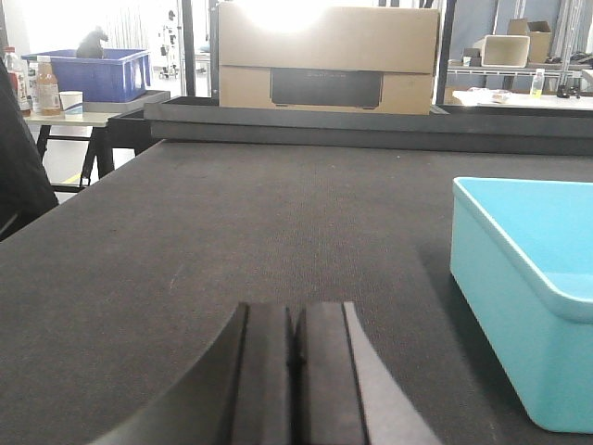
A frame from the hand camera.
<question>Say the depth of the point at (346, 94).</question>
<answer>100.3 cm or so.</answer>
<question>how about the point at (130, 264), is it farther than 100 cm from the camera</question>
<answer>nope</answer>
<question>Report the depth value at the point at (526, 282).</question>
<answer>Roughly 29.5 cm.</answer>
